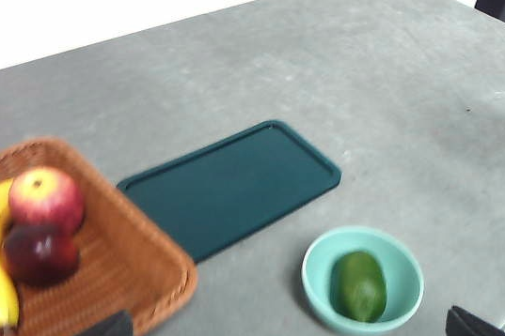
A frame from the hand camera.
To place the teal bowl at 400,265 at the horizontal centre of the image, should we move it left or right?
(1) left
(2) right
(1)
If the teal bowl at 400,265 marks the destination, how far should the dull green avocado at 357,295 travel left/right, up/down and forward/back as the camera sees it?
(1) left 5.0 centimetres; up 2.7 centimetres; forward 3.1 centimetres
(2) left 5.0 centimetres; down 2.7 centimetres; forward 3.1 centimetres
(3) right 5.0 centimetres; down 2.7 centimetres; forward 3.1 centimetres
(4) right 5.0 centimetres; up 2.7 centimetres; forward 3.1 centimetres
(4)
